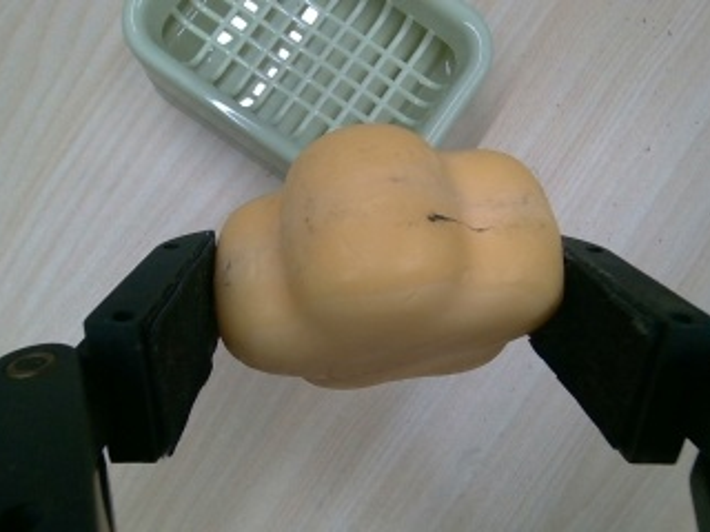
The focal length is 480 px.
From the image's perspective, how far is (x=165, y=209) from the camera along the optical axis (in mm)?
197

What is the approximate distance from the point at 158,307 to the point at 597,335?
6.9 cm

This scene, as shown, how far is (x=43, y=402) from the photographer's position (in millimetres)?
57

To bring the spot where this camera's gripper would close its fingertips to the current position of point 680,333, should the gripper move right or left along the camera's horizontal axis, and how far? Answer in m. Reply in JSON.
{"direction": "right", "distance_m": 0.037}

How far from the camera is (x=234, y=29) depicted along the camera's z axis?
18.8 centimetres

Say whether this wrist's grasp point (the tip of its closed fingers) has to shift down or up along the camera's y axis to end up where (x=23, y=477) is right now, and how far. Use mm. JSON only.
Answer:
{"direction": "down", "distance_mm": 19}

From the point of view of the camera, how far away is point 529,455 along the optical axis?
0.195m

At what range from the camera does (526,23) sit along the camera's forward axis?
0.209 metres

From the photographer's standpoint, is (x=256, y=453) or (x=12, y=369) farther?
(x=256, y=453)

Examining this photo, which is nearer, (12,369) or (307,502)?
(12,369)

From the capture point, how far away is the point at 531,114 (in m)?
0.206

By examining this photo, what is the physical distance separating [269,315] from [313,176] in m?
0.023

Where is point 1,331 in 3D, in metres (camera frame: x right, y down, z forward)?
(-0.144, 0.027, 0.191)

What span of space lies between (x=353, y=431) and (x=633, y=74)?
0.193 m

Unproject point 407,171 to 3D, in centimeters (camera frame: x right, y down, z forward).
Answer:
(0.8, -1.4, 7.2)

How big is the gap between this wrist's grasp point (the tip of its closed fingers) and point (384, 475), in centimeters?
11.5

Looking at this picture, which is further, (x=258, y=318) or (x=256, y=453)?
(x=256, y=453)

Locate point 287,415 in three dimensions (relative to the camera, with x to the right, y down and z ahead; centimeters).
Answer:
(-2.7, 6.0, 19.3)

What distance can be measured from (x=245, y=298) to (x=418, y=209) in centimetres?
3.1

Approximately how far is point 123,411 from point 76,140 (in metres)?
0.172

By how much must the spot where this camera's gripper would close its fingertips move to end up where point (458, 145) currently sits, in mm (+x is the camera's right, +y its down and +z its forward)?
(36, -53, 92)

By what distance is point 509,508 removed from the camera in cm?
19.4

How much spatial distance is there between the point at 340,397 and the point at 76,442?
0.487 feet

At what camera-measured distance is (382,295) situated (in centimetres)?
6.7

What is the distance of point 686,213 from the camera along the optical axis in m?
0.206
